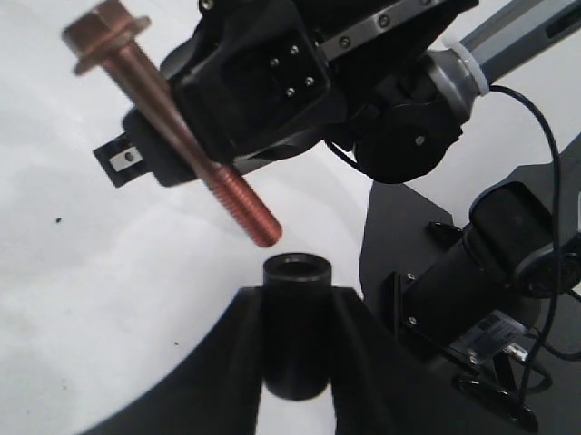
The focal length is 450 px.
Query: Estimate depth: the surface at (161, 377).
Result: 26.3 centimeters
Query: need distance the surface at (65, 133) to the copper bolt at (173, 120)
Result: 29.7 centimeters
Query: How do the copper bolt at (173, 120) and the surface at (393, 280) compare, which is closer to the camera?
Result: the copper bolt at (173, 120)
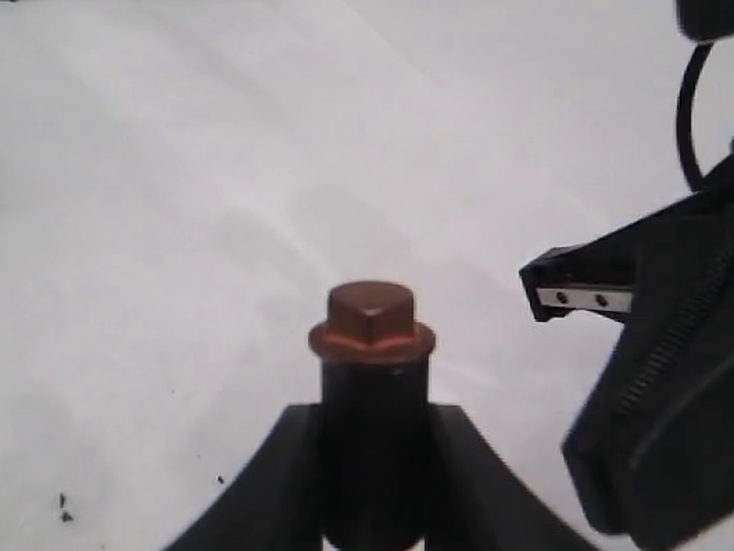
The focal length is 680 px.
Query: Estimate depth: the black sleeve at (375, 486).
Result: 10.4 centimeters
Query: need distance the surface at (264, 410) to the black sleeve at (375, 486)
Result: 21.7 centimeters
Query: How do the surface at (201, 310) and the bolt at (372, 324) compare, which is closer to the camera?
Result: the bolt at (372, 324)
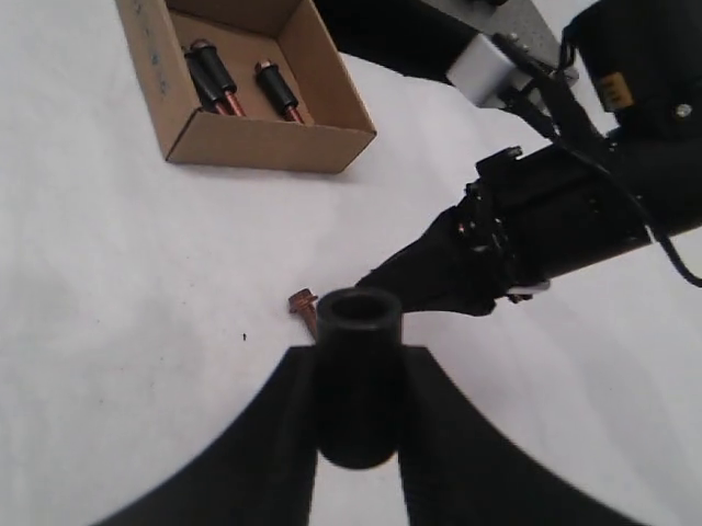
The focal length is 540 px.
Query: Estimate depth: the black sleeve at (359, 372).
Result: 10.1 centimeters
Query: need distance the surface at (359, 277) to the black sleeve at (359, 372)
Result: 28.5 centimeters
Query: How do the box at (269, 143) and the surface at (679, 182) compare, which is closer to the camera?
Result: the surface at (679, 182)
